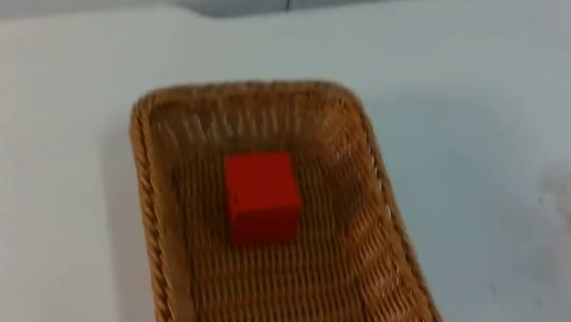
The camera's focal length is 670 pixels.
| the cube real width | 56 mm |
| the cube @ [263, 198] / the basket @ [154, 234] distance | 82 mm |
